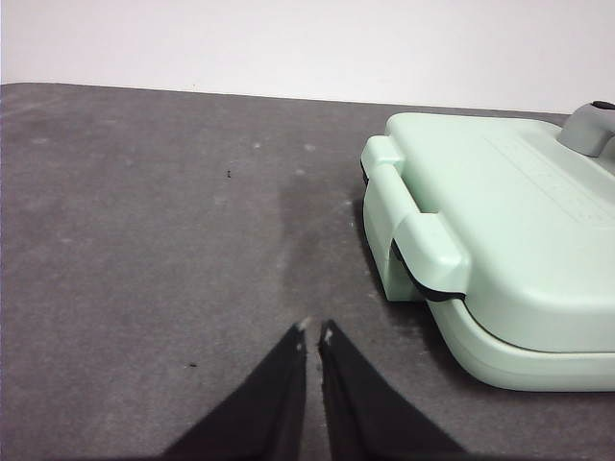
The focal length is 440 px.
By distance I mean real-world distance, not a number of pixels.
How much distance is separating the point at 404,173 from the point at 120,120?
39.5 cm

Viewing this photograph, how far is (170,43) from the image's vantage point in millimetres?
637

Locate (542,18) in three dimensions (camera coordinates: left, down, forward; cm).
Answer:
(-34.9, -32.6, 67.3)

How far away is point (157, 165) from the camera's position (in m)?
0.45

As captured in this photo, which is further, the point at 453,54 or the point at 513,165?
the point at 453,54

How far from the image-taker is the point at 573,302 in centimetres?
20.0

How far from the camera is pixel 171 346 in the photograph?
10.19 inches

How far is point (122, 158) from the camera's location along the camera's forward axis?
1.508 ft

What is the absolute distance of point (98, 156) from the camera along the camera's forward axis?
1.507ft

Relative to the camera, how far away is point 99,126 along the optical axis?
0.53m

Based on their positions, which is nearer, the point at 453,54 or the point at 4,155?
the point at 4,155

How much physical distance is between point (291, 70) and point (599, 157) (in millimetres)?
468

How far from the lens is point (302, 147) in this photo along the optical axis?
52.8 cm

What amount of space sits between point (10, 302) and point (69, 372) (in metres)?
0.08

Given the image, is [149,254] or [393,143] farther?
[393,143]

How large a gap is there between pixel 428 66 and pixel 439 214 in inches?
20.16

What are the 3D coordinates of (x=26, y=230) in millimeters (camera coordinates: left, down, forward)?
(223, 0, 339)

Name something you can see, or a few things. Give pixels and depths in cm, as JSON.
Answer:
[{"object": "flat green grill plate", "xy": [509, 231], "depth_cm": 23.8}]
